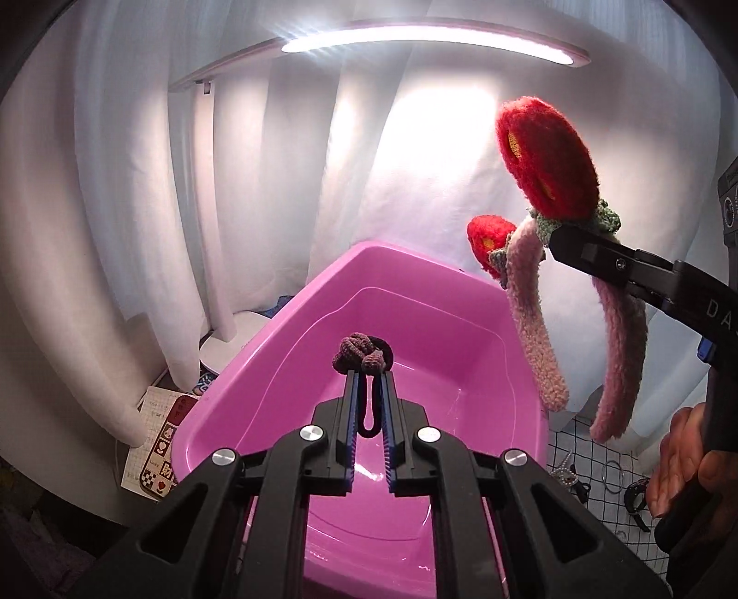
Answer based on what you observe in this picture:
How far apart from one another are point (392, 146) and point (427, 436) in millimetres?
306

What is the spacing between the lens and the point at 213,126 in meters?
0.231

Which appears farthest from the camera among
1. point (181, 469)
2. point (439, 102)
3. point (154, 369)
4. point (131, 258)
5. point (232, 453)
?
point (154, 369)

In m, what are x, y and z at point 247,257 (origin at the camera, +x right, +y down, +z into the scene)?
(-0.178, -0.073, 0.380)

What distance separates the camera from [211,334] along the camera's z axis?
0.423 metres

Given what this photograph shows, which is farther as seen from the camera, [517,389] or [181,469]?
[517,389]

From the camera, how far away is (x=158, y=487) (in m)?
0.227

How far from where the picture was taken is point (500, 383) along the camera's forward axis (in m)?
0.321

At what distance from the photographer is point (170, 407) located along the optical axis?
1.067 feet

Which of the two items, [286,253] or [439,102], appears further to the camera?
[286,253]

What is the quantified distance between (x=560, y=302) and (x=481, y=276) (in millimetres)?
118

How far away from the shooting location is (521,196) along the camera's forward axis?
302 mm

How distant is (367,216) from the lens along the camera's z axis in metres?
0.355

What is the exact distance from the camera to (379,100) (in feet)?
0.850

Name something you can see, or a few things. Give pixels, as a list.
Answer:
- brown hair tie (362, 353)

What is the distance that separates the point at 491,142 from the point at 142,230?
365 mm

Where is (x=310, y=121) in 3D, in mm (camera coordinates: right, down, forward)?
(-83, -260, 325)

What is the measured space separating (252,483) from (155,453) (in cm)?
35.8
